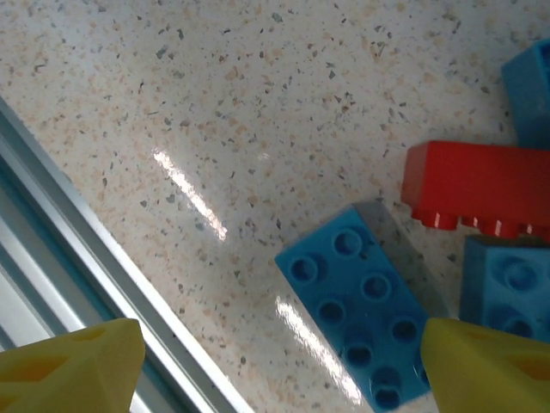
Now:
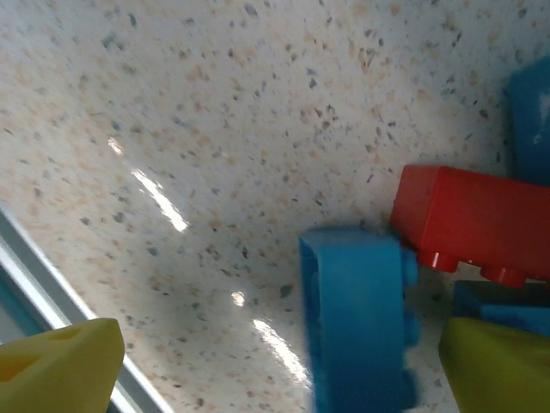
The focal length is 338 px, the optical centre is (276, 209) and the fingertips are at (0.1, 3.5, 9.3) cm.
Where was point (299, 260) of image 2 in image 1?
[326, 228]
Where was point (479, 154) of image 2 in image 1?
[484, 125]
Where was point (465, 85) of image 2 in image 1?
[466, 66]
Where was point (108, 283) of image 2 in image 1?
[163, 256]
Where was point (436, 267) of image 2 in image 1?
[439, 226]
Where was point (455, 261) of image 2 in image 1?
[454, 220]
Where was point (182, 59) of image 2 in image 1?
[221, 63]
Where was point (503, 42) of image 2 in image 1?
[498, 26]
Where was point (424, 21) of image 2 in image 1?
[427, 14]
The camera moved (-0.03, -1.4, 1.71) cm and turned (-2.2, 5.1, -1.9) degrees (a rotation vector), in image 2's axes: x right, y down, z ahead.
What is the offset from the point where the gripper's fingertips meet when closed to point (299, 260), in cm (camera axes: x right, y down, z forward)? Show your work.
Same point in image 1: (326, 228)
Lens distortion: small
Corrected for the turn = (326, 228) rotated by (2.2, -5.1, 1.9) degrees = (295, 216)
Parallax in y = 216 - 260 = -44 px
Pixels from centre = 216 - 209 = 7 px
Depth = (focal length * move down - pixels from centre * move ahead) / parallax = (338 * (-1.4) - 7 * 1.71) / (-44) = (-473.2 - 11.97) / (-44) = -485.17 / (-44) = 11.0 cm
Right of the camera = (x - centre x) * depth / focal length = (299 - 276) * 11.0 / 338 = 0.7 cm
Down from the camera = (y - centre y) * depth / focal length = (260 - 209) * 11.0 / 338 = 1.7 cm
From the fingertips = (right, down, depth) - fingertips = (0.7, 1.7, 11.0) - (0.1, 3.5, 9.3) = (0.6, -1.8, 1.7) cm
Is that point where the fingertips would close? no
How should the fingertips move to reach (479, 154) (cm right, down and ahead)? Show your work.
Same point in image 1: (484, 125)
Lens distortion: small
Corrected for the turn = (484, 125) rotated by (2.2, -5.1, 1.9) degrees = (449, 122)
Parallax in y = 122 - 154 = -32 px
Pixels from centre = 122 - 209 = -87 px
Depth = (focal length * move down - pixels from centre * move ahead) / parallax = (338 * (-1.4) - (-87) * 1.71) / (-32) = (-473.2 - (-148.77)) / (-32) = -324.43 / (-32) = 10.1 cm
Right of the camera = (x - centre x) * depth / focal length = (479 - 276) * 10.1 / 338 = 6.1 cm
Down from the camera = (y - centre y) * depth / focal length = (154 - 209) * 10.1 / 338 = -1.6 cm
From the fingertips = (right, down, depth) - fingertips = (6.1, -1.6, 10.1) - (0.1, 3.5, 9.3) = (6.0, -5.1, 0.8) cm
Is that point where the fingertips would close? no
